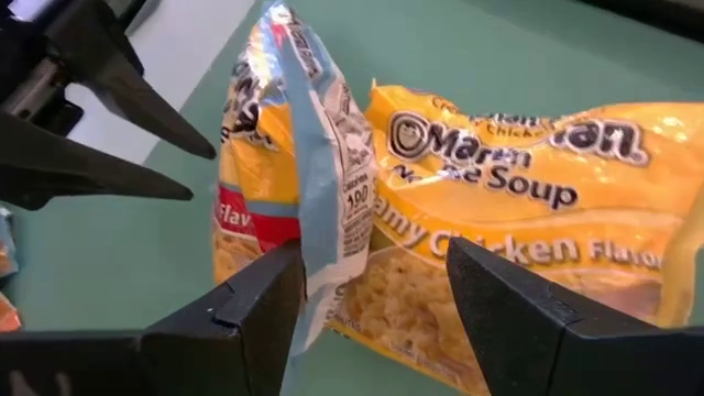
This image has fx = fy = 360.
Prompt: Let me know the depth of the point at column 114, row 75. Report lengths in centimetres.
Response: 16

Prompt: hey which is further back, the point at column 622, row 76 or the point at column 347, row 237
Response: point at column 622, row 76

Prompt: Give me the depth of the point at column 41, row 91. Report lengths in centimetres.
Response: 16

Prompt: i need the depth for the point at column 407, row 147
Report lengths in centimetres.
Response: 15

